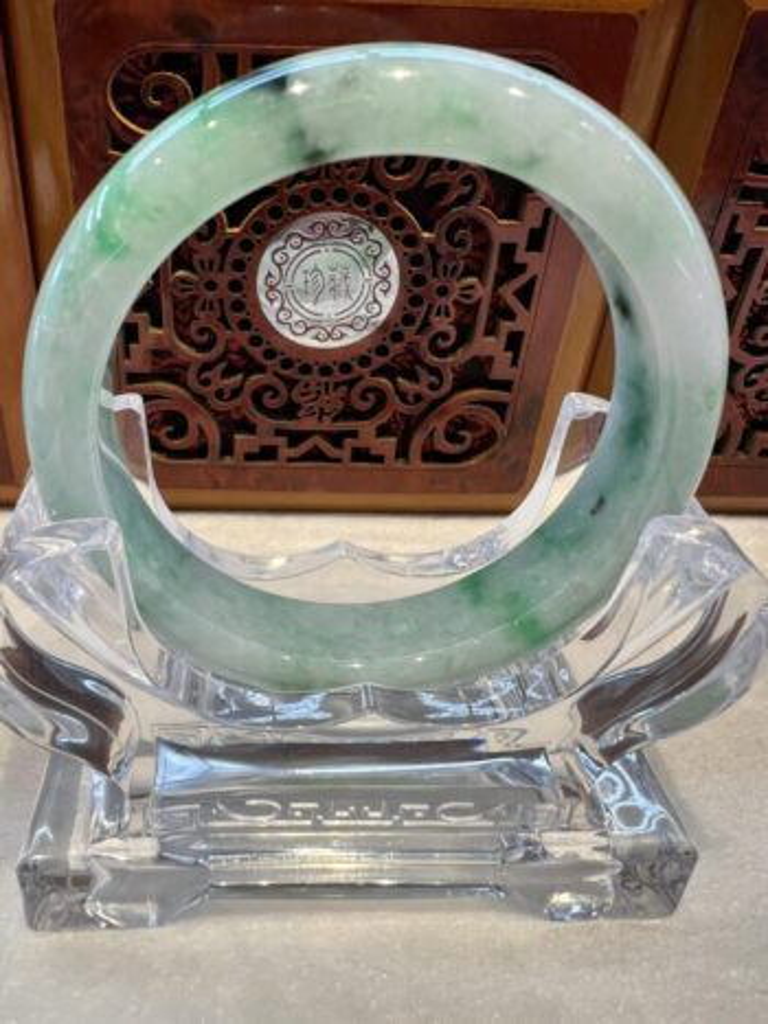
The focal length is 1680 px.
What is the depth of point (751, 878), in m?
0.199
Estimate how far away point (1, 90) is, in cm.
21.9
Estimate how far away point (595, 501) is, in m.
0.191
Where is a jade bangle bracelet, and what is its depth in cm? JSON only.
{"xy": [347, 130], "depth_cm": 16.8}
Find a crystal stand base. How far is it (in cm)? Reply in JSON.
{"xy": [354, 834], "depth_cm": 19.4}
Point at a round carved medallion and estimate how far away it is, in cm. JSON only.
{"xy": [328, 279], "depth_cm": 23.7}
